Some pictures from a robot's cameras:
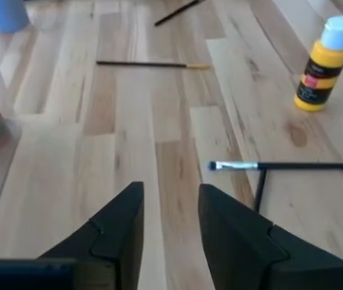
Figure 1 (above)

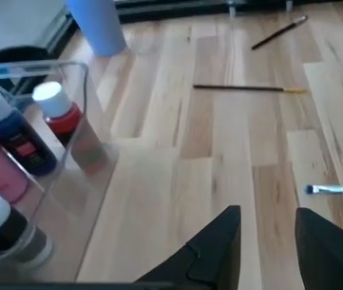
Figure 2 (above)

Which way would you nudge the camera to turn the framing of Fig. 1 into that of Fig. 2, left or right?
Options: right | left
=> left
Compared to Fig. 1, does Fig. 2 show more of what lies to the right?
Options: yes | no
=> no
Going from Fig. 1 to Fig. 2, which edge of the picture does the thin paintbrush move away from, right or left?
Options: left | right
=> left
